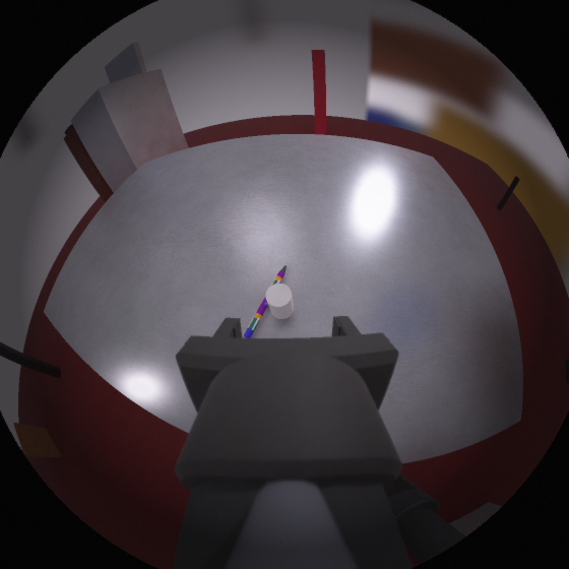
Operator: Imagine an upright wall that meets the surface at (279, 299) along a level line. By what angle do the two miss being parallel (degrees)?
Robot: 90 degrees
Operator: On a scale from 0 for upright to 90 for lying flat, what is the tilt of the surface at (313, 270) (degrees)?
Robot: 90 degrees
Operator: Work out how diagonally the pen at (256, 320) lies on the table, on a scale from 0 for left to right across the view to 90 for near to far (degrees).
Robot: 65 degrees
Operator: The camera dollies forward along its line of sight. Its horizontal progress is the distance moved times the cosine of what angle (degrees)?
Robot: 61 degrees
